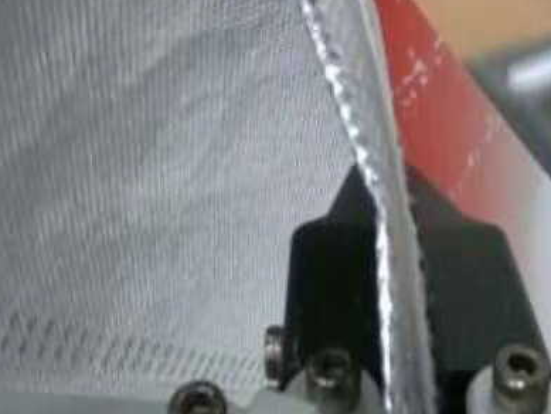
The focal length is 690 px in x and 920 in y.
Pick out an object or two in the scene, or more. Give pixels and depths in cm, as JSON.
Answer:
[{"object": "bag", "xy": [143, 133], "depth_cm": 17.3}]

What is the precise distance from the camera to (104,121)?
171 millimetres

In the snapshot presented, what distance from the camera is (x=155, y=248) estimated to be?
183mm

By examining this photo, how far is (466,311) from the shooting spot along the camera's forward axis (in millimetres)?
103

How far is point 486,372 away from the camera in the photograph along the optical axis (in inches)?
3.66

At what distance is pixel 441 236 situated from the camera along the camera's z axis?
11.6cm

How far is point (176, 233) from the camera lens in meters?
0.182
